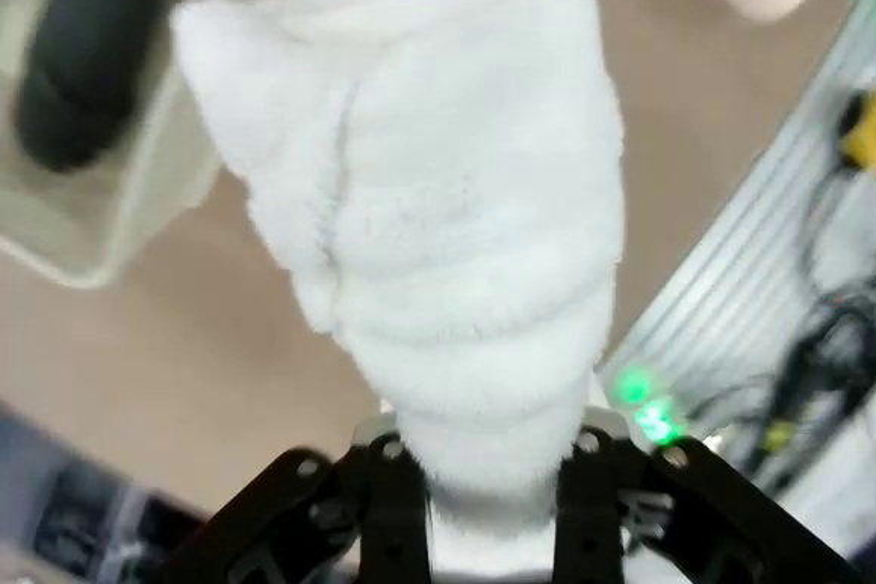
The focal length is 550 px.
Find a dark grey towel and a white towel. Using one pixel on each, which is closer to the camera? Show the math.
Dark grey towel: pixel (112, 2), depth ≈ 22.0 cm
White towel: pixel (456, 192), depth ≈ 7.6 cm
Comparison: 7.6 < 22.0
Closer: white towel
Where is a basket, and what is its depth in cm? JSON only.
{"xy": [144, 198], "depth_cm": 21.4}
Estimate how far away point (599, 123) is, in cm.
8.4
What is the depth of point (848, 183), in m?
0.572
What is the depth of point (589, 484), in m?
0.096
